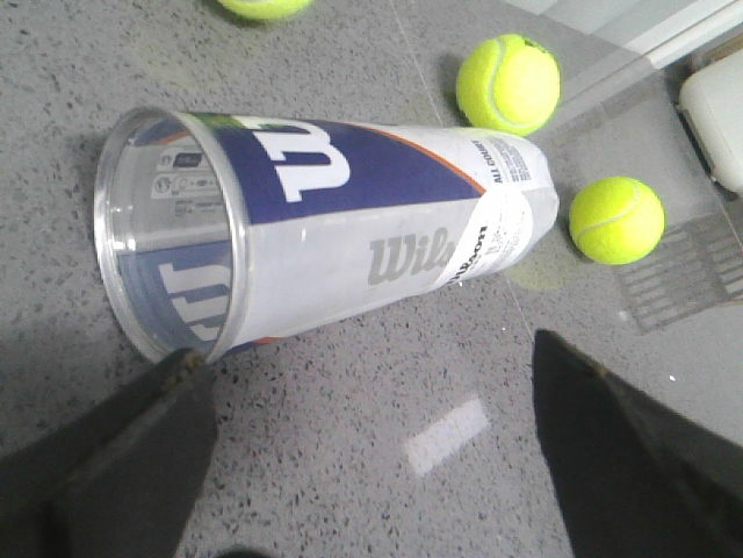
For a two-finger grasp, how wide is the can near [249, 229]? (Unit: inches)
Approx. 2.6 inches.
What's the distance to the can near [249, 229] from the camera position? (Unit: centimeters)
Approx. 13.9 centimeters.
